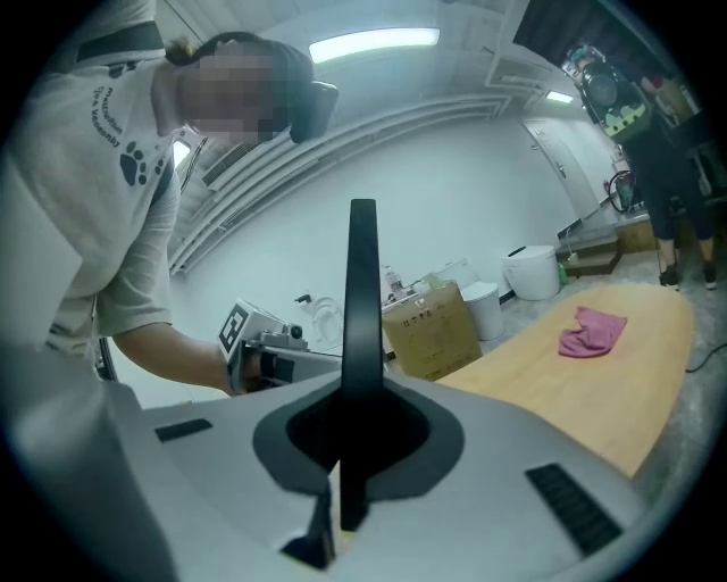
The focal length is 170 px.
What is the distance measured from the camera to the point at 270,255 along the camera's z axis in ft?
6.734

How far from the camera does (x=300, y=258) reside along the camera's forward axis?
2004 mm

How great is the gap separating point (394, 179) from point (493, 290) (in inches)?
63.85

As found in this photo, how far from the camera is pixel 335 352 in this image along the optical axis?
1559 millimetres

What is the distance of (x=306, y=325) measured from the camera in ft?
6.614

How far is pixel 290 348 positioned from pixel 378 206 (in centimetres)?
197.3

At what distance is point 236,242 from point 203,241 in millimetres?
683

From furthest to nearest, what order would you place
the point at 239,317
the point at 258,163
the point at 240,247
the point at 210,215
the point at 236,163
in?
the point at 240,247
the point at 210,215
the point at 258,163
the point at 236,163
the point at 239,317

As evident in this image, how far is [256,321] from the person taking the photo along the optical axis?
0.178m

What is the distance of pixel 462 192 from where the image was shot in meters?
1.737

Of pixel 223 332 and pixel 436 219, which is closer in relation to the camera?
pixel 223 332

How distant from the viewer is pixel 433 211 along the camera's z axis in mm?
1786

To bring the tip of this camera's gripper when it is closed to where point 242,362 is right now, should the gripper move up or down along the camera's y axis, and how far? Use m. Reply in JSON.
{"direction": "down", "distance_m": 0.023}

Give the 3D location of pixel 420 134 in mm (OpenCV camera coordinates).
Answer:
(790, -2076, 1783)

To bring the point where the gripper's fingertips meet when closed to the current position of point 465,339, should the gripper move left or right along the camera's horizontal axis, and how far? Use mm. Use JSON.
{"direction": "right", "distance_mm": 677}

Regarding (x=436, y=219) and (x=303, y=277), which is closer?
(x=436, y=219)

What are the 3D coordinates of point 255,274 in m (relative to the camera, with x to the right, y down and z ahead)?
(-1.435, -0.196, 2.088)

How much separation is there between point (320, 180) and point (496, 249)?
2322mm

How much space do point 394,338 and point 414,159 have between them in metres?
2.107

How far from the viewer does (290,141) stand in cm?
142.8

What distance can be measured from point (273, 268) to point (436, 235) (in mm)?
2017

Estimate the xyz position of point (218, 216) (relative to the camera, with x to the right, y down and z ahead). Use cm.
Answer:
(-191.2, -96.9, 180.1)

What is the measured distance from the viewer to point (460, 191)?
68.51 inches

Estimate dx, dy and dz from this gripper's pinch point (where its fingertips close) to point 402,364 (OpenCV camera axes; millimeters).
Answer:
(283, 458, 989)

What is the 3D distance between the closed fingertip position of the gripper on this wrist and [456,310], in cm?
107.9

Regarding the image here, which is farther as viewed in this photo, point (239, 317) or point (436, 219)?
point (436, 219)

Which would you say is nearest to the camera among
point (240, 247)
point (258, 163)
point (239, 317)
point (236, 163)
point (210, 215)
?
point (239, 317)
